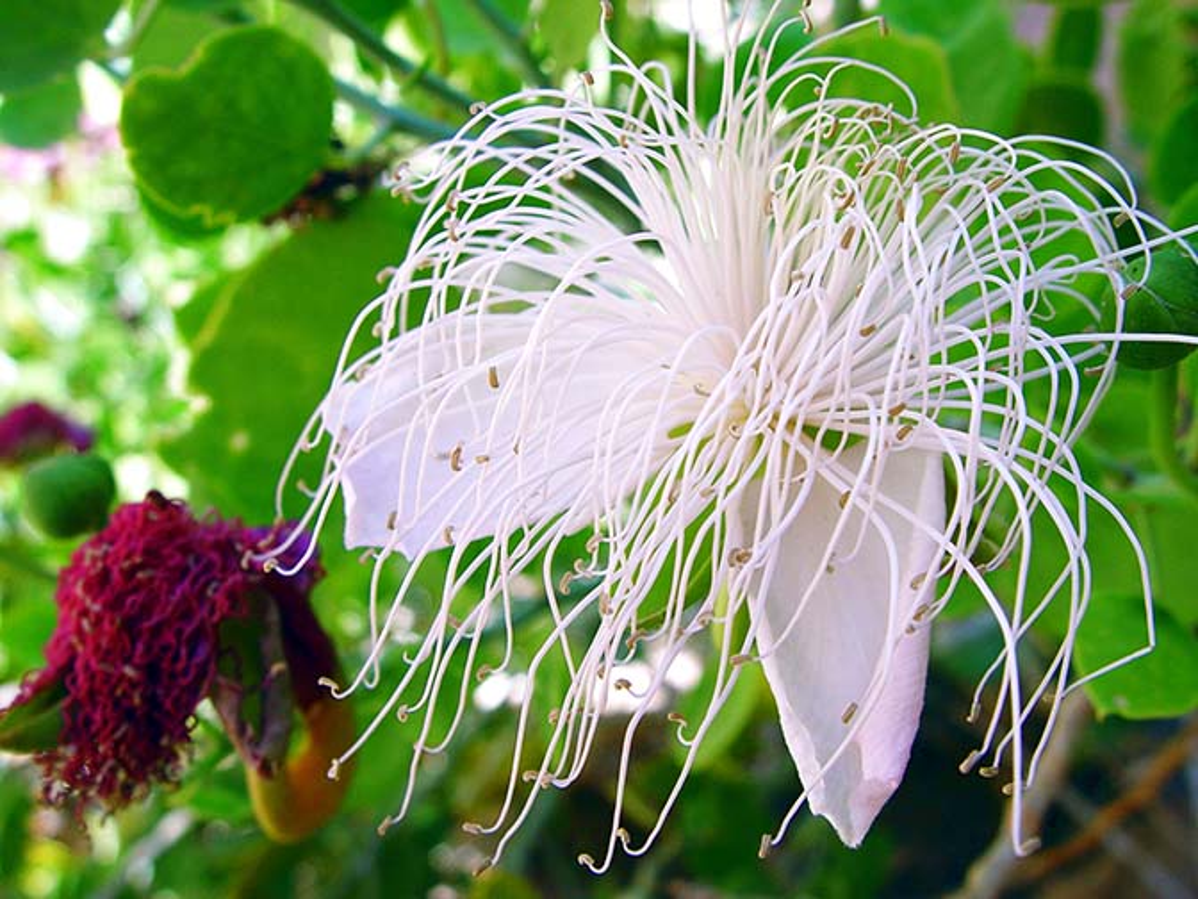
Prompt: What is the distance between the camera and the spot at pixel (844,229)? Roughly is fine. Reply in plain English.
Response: Looking through the camera, the spot at pixel (844,229) is about 7 inches away.

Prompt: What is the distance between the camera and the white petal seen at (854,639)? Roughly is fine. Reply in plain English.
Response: Looking through the camera, the white petal seen at (854,639) is about 6 inches away.

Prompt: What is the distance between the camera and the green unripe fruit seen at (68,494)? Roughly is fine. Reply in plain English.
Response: Looking through the camera, the green unripe fruit seen at (68,494) is about 8 inches away.

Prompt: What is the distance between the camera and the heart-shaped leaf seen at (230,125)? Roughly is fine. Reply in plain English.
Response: Looking through the camera, the heart-shaped leaf seen at (230,125) is about 8 inches away.

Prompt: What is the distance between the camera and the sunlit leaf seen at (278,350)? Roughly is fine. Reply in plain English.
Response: Looking through the camera, the sunlit leaf seen at (278,350) is about 8 inches away.

